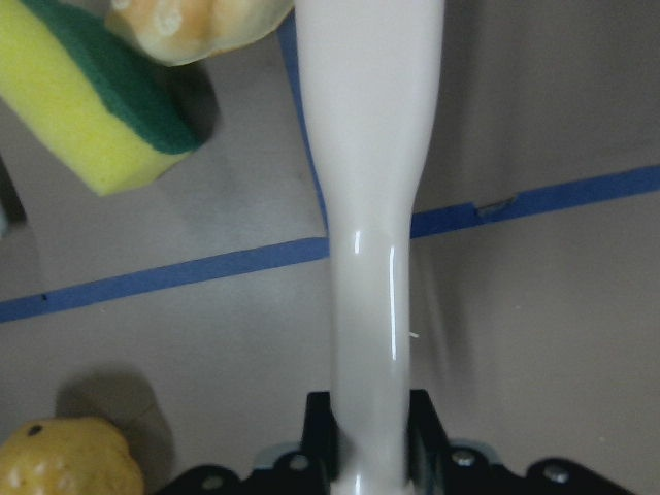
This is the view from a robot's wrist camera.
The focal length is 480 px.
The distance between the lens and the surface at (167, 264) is 204 millimetres.
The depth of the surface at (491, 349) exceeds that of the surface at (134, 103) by 45 millimetres.
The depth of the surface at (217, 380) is 218 millimetres.
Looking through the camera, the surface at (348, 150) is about 123 millimetres away.
